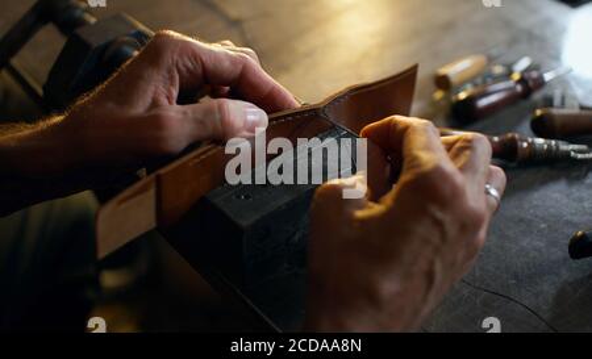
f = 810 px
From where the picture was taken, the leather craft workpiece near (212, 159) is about 460 millimeters away.
